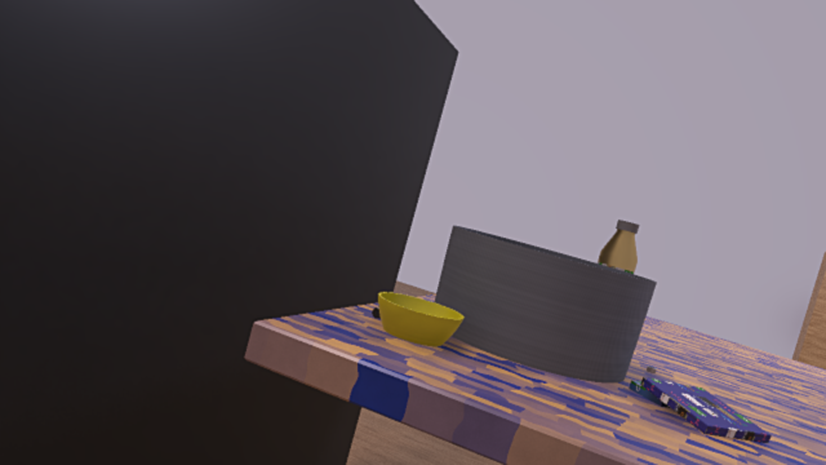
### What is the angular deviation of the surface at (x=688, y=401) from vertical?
82°.

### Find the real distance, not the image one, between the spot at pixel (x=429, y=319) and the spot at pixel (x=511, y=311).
86mm.

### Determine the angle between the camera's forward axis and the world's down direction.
87°.

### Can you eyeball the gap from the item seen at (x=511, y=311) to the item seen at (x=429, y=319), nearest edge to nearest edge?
18mm.

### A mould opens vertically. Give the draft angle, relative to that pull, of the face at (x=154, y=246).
0°.

